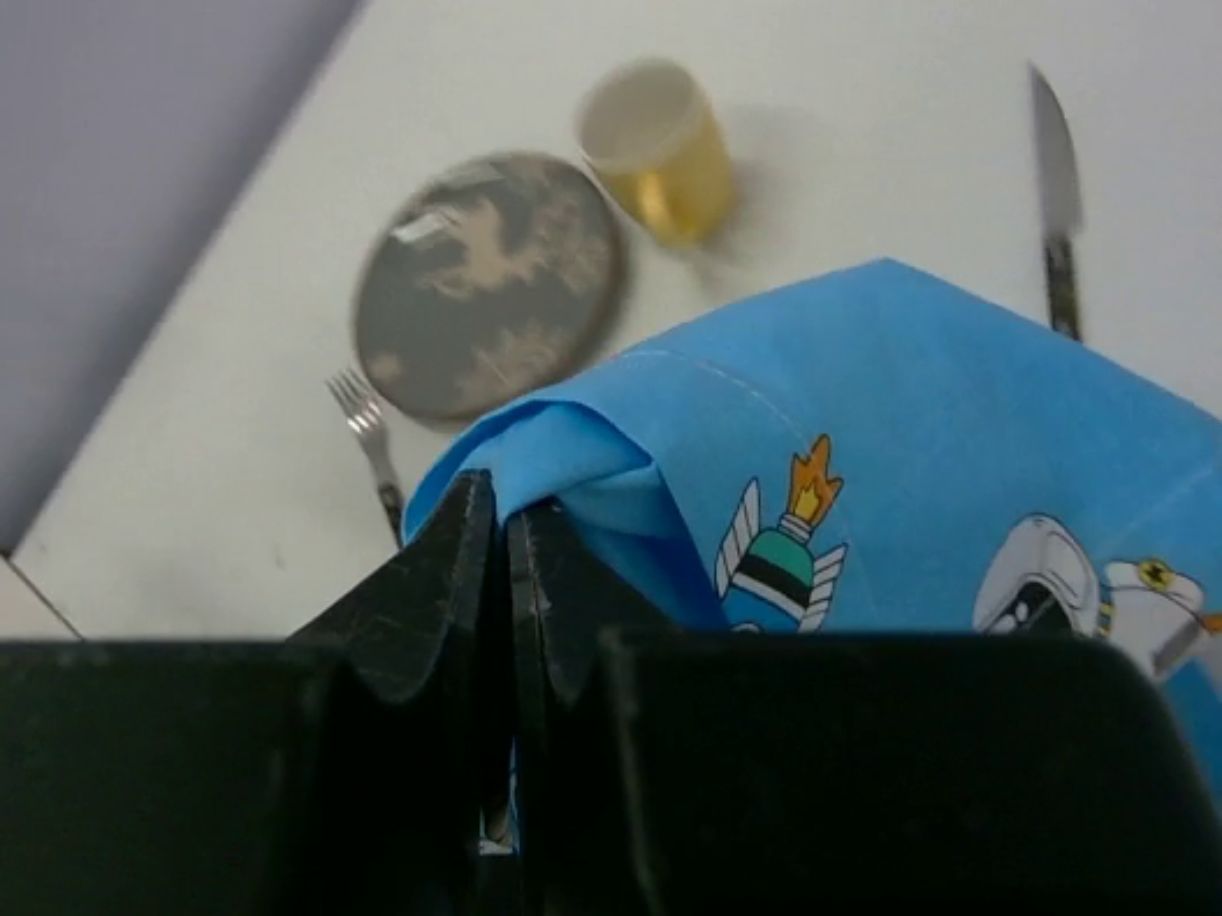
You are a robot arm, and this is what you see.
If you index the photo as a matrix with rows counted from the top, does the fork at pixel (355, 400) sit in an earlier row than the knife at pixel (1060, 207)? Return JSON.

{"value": "no"}

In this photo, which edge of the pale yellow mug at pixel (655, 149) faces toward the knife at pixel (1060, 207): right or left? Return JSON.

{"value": "right"}

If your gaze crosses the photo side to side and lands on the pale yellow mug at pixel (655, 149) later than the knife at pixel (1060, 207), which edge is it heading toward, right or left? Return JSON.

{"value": "left"}

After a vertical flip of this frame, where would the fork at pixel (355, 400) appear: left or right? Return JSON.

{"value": "left"}

